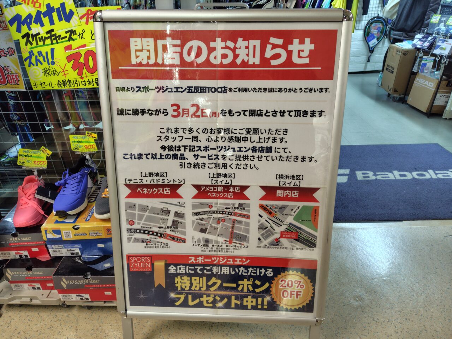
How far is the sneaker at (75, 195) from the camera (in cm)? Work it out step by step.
Opposite edges: (68, 169), (68, 215)
True span across the view ≈ 16.7 cm
Span in pixels = 215 − 169 = 46 px
Focal length ≈ 300 px
Depth = focal length × true span / span in pixels = 300 × 16.7 / 46 = 108.9 cm
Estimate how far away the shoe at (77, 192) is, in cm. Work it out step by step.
Opposite edges: (68, 170), (68, 215)
True span across the view ≈ 16.7 cm
Span in pixels = 215 − 170 = 45 px
Depth = focal length × true span / span in pixels = 300 × 16.7 / 45 = 111.3 cm
